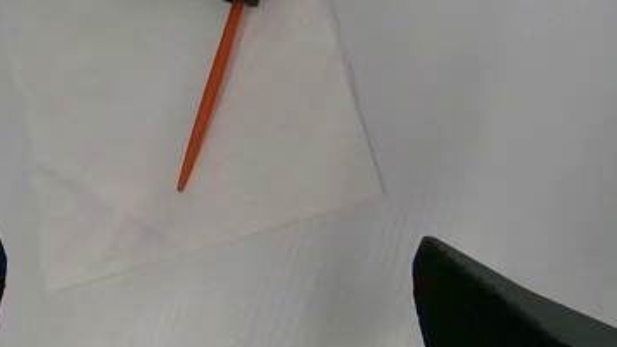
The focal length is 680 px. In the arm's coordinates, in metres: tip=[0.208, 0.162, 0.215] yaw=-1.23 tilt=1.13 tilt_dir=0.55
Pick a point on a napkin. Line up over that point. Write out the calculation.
Napkin: pixel (109, 49)
Where the gripper would land: (375, 283)
Gap right in the picture ≈ -0.152 m
Gap up in the picture ≈ 0.140 m
Picture right, in the arm's axes = (cos(yaw), sin(yaw)) = (cos(-1.23), sin(-1.23)) = (0.334, -0.942)
Picture up, in the arm's axes = (-sin(yaw), cos(yaw)) = (0.942, 0.334)
Move = gap right × picture right + gap up × picture up = -0.152 × (0.334, -0.942) + 0.140 × (0.942, 0.334) = (0.081, 0.190) m
Goal = tip + move = (0.208, 0.162) + (0.081, 0.190) = (0.289, 0.352) m
Length of the move = √(0.081² + 0.190²) = 0.207 m
Lined up already (within 0.02 m)? 0.207 ≥ 0.02, so no
